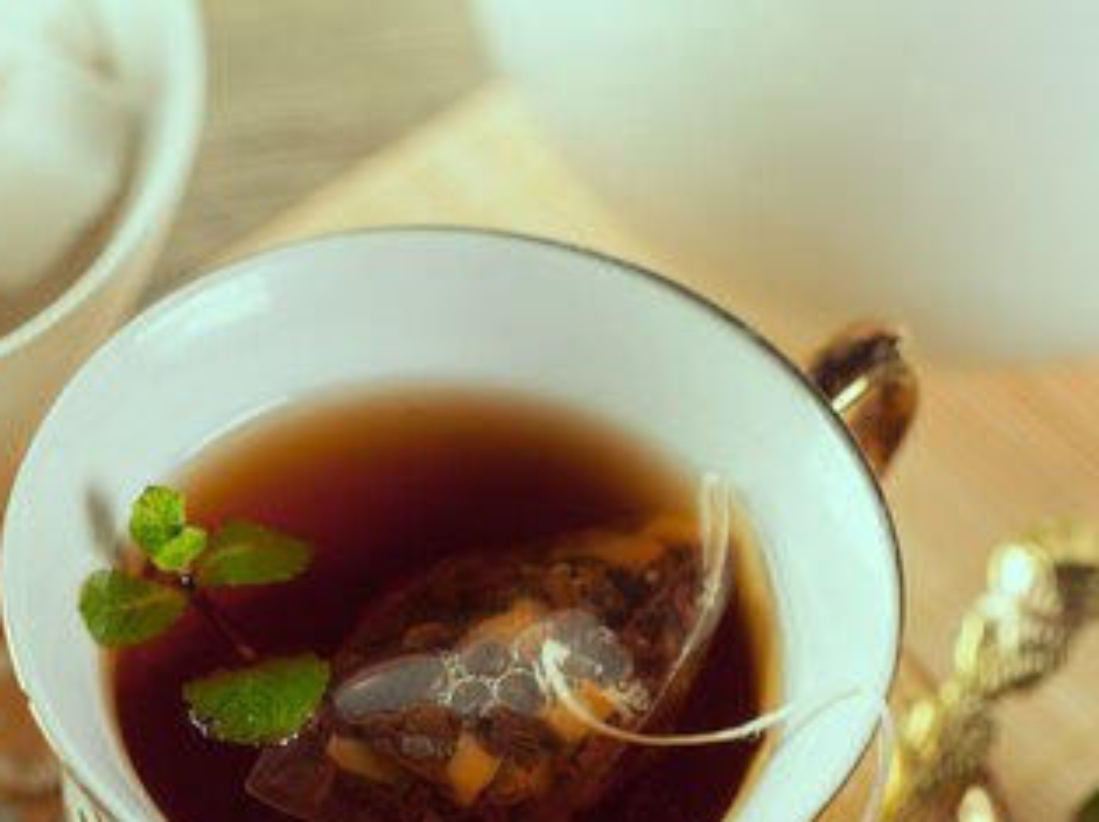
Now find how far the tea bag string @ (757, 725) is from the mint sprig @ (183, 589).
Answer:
5.5cm
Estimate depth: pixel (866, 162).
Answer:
42.3cm
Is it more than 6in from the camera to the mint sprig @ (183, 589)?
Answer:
yes
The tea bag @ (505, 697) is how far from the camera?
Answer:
37.9cm
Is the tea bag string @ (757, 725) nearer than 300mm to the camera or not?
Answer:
no
